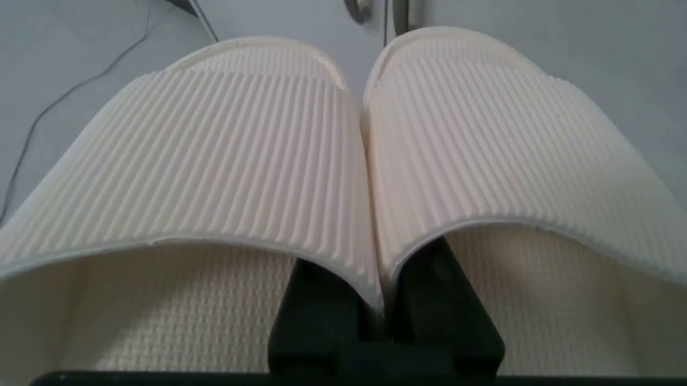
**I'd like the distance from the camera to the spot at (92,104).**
Approximately 107.1 centimetres.

